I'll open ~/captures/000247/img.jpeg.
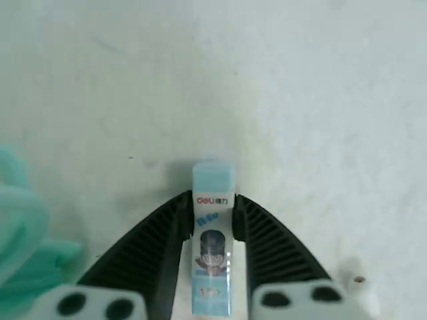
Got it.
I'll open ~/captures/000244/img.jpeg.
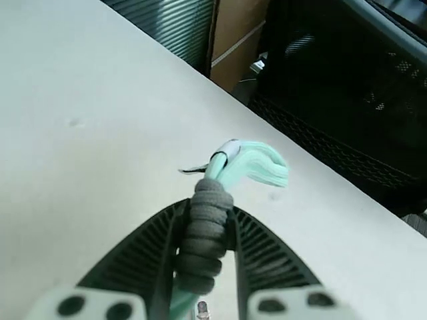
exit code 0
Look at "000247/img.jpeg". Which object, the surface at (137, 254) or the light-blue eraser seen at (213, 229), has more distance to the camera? light-blue eraser seen at (213, 229)
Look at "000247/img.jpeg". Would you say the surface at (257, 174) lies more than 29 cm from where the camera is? no
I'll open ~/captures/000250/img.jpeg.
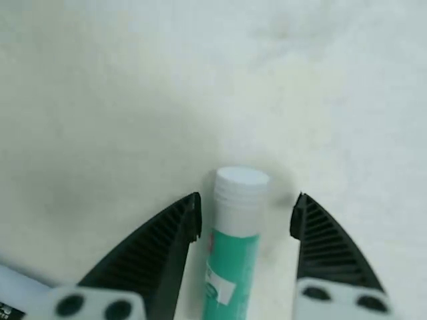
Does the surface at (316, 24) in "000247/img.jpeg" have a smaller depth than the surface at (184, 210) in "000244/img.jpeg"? no
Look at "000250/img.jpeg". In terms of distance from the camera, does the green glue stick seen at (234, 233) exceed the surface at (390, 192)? no
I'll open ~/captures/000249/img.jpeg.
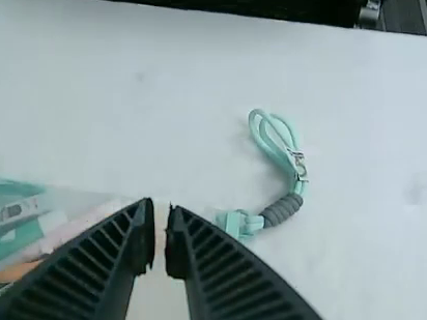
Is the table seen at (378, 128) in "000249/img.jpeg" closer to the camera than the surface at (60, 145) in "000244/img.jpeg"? no
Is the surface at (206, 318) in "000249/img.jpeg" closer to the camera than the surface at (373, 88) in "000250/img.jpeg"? yes
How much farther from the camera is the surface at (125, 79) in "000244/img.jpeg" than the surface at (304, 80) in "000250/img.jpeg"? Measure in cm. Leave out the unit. 31.6
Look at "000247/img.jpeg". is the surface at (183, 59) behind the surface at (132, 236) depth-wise yes
